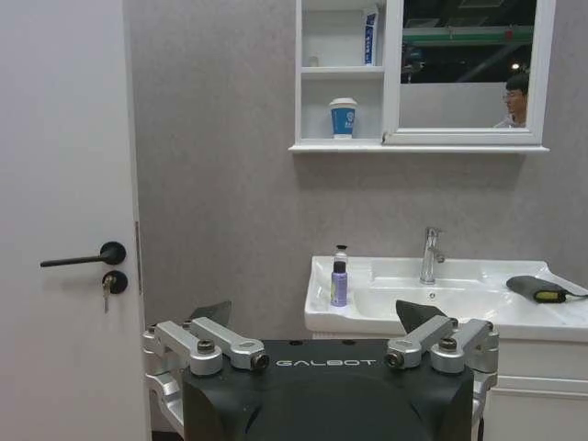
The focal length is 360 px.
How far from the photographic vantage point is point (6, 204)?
0.776 m

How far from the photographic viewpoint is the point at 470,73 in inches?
44.27

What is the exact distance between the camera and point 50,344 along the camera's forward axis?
32.17 inches

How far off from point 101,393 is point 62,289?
0.851ft

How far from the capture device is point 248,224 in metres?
1.337

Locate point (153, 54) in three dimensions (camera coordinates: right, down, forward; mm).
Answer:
(-505, -609, 1279)

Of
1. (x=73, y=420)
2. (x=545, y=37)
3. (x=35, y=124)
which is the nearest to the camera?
(x=35, y=124)

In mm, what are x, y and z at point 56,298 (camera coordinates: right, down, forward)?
(-535, 162, 802)

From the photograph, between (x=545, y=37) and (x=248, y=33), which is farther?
(x=248, y=33)

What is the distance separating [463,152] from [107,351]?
3.970ft

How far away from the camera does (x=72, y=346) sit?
819 mm

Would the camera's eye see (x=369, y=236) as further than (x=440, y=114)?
Yes

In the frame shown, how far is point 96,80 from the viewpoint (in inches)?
29.20

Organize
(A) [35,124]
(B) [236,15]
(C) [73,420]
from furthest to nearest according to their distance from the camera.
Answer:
(B) [236,15] > (C) [73,420] > (A) [35,124]

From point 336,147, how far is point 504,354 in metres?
0.727

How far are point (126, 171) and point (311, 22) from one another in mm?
822

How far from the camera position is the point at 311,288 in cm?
104.3

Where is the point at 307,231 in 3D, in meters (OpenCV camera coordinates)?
(0.042, 0.020, 1.320)

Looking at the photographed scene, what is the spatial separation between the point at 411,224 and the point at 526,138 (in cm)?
43.9

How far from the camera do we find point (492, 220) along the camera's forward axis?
125.7 centimetres

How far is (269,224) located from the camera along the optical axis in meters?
1.329

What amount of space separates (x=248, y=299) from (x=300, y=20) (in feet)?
3.210

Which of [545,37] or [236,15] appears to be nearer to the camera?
[545,37]
